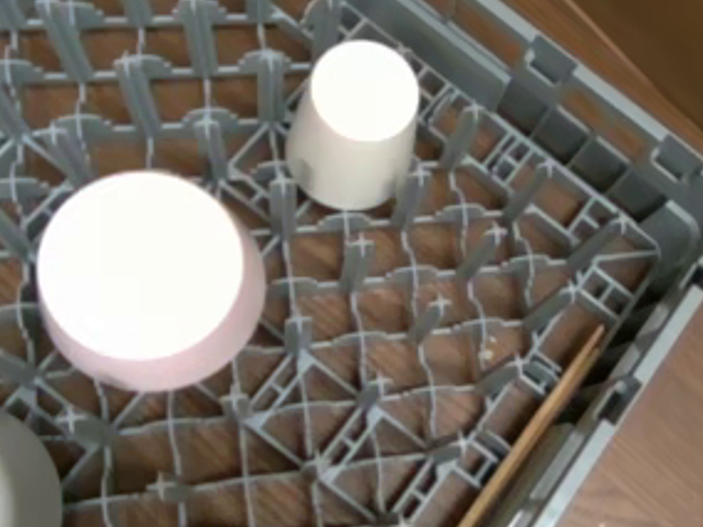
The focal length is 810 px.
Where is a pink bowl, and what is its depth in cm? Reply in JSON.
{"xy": [149, 261], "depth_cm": 40.1}
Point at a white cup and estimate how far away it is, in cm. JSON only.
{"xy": [352, 127], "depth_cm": 41.9}
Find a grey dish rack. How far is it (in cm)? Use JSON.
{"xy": [73, 28], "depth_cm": 47.9}
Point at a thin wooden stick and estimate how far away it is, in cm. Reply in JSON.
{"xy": [573, 374], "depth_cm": 50.8}
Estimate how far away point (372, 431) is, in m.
0.483
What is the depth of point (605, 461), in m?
0.526
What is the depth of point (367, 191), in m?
0.475
